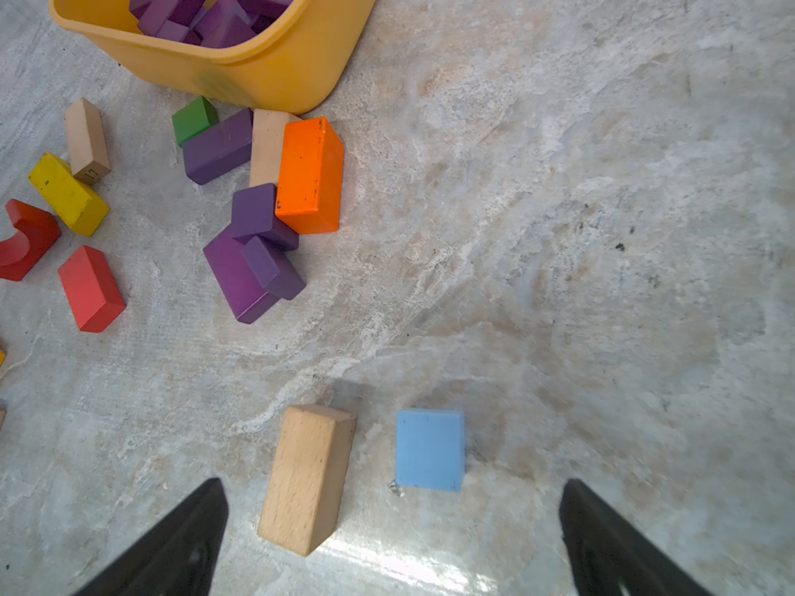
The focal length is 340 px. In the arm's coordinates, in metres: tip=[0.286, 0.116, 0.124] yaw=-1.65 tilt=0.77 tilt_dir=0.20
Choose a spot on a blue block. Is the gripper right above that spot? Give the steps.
Blue block: pixel (429, 451)
Where the gripper would land: (445, 455)
Error right in the image ≈ -0.008 m
Error up in the image ≈ 0.001 m
Image right, in the arm's axes = (cos(yaw), sin(yaw)) = (cos(-1.65), sin(-1.65)) = (-0.079, -0.997)
Image up, in the arm's axes = (-sin(yaw), cos(yaw)) = (0.997, -0.079)
Move = error right × image right + error up × image up = -0.008 × (-0.079, -0.997) + 0.001 × (0.997, -0.079) = (0.002, 0.008) m
Target = tip + move = (0.286, 0.116) + (0.002, 0.008) = (0.288, 0.124) m
Distance to move = √(0.002² + 0.008²) = 0.008 m
Lined up (within 0.02 m)? 0.008 < 0.02, so yes
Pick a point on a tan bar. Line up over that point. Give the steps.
Tan bar: pixel (308, 478)
Where the gripper would land: (445, 455)
Error right in the image ≈ -0.076 m
Error up in the image ≈ -0.014 m
Image right, in the arm's axes = (cos(yaw), sin(yaw)) = (cos(-1.65), sin(-1.65)) = (-0.079, -0.997)
Image up, in the arm's axes = (-sin(yaw), cos(yaw)) = (0.997, -0.079)
Move = error right × image right + error up × image up = -0.076 × (-0.079, -0.997) + (-0.014) × (0.997, -0.079) = (-0.008, 0.077) m
Target = tip + move = (0.286, 0.116) + (-0.008, 0.077) = (0.278, 0.193) m
Distance to move = √((-0.008)² + 0.077²) = 0.077 m
Lined up to begin with (within 0.02 m)? 0.077 ≥ 0.02, so no
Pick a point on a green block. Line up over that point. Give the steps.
Green block: pixel (195, 120)
Where the gripper would land: (445, 455)
Error right in the image ≈ -0.202 m
Error up in the image ≈ 0.237 m
Image right, in the arm's axes = (cos(yaw), sin(yaw)) = (cos(-1.65), sin(-1.65)) = (-0.079, -0.997)
Image up, in the arm's axes = (-sin(yaw), cos(yaw)) = (0.997, -0.079)
Move = error right × image right + error up × image up = -0.202 × (-0.079, -0.997) + 0.237 × (0.997, -0.079) = (0.252, 0.183) m
Target = tip + move = (0.286, 0.116) + (0.252, 0.183) = (0.538, 0.299) m
Distance to move = √(0.252² + 0.183²) = 0.311 m
Lined up to begin with (within 0.02 m)? 0.311 ≥ 0.02, so no
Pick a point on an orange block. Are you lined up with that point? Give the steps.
Orange block: pixel (309, 176)
Where the gripper would land: (445, 455)
Error right in the image ≈ -0.083 m
Error up in the image ≈ 0.157 m
Image right, in the arm's axes = (cos(yaw), sin(yaw)) = (cos(-1.65), sin(-1.65)) = (-0.079, -0.997)
Image up, in the arm's axes = (-sin(yaw), cos(yaw)) = (0.997, -0.079)
Move = error right × image right + error up × image up = -0.083 × (-0.079, -0.997) + 0.157 × (0.997, -0.079) = (0.163, 0.070) m
Target = tip + move = (0.286, 0.116) + (0.163, 0.070) = (0.449, 0.186) m
Distance to move = √(0.163² + 0.070²) = 0.177 m
Lined up (within 0.02 m)? 0.177 ≥ 0.02, so no
